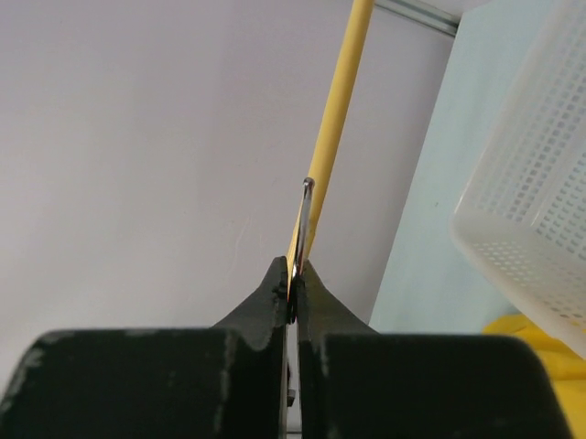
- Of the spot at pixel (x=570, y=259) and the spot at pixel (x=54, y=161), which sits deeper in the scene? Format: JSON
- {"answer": "spot at pixel (x=54, y=161)"}
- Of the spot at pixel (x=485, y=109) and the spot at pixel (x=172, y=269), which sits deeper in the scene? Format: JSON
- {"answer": "spot at pixel (x=172, y=269)"}
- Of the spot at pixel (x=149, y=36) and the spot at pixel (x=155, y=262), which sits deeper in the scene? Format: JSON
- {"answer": "spot at pixel (x=155, y=262)"}
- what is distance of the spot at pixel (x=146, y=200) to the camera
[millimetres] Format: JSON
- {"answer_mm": 704}
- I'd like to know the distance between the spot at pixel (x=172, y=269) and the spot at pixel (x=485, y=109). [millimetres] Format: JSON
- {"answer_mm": 667}
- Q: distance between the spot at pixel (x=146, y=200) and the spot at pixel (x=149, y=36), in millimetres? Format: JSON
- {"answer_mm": 301}
